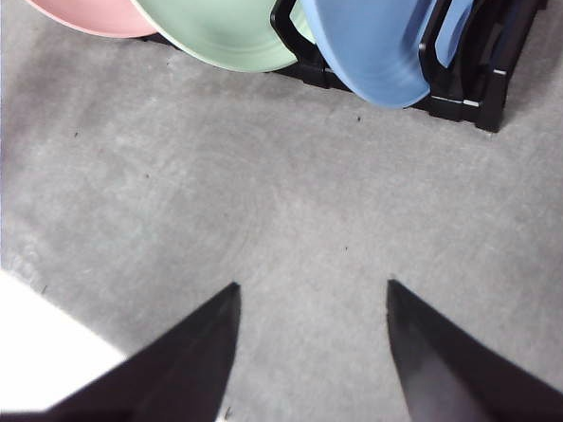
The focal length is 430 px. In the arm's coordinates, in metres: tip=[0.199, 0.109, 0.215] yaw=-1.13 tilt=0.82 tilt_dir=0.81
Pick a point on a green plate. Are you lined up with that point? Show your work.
Green plate: at (211, 9)
Going straight down, the gripper lands at: (412, 335)
Offset right in the image ≈ -0.124 m
Offset up in the image ≈ 0.240 m
Image right, in the arm's axes = (cos(yaw), sin(yaw)) = (cos(-1.13), sin(-1.13)) = (0.427, -0.904)
Image up, in the arm's axes = (-sin(yaw), cos(yaw)) = (0.904, 0.427)
Move = offset right × image right + offset up × image up = -0.124 × (0.427, -0.904) + 0.240 × (0.904, 0.427) = (0.164, 0.215) m
Goal = tip + move = (0.199, 0.109) + (0.164, 0.215) = (0.363, 0.324) m
Length of the move = √(0.164² + 0.215²) = 0.270 m
Lined up (within 0.02 m)? 0.270 ≥ 0.02, so no
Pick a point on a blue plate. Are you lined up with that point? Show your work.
Blue plate: at (367, 13)
Going straight down, the gripper lands at: (412, 335)
Offset right in the image ≈ 0.004 m
Offset up in the image ≈ 0.176 m
Image right, in the arm's axes = (cos(yaw), sin(yaw)) = (cos(-1.13), sin(-1.13)) = (0.427, -0.904)
Image up, in the arm's axes = (-sin(yaw), cos(yaw)) = (0.904, 0.427)
Move = offset right × image right + offset up × image up = 0.004 × (0.427, -0.904) + 0.176 × (0.904, 0.427) = (0.161, 0.072) m
Goal = tip + move = (0.199, 0.109) + (0.161, 0.072) = (0.360, 0.181) m
Length of the move = √(0.161² + 0.072²) = 0.176 m
Lined up (within 0.02 m)? 0.176 ≥ 0.02, so no
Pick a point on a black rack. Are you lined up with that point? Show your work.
Black rack: at (468, 90)
Going straight down, the gripper lands at: (412, 335)
Offset right in the image ≈ 0.057 m
Offset up in the image ≈ 0.165 m
Image right, in the arm's axes = (cos(yaw), sin(yaw)) = (cos(-1.13), sin(-1.13)) = (0.427, -0.904)
Image up, in the arm's axes = (-sin(yaw), cos(yaw)) = (0.904, 0.427)
Move = offset right × image right + offset up × image up = 0.057 × (0.427, -0.904) + 0.165 × (0.904, 0.427) = (0.173, 0.019) m
Goal = tip + move = (0.199, 0.109) + (0.173, 0.019) = (0.372, 0.128) m
Length of the move = √(0.173² + 0.019²) = 0.174 m
Lined up (within 0.02 m)? 0.174 ≥ 0.02, so no
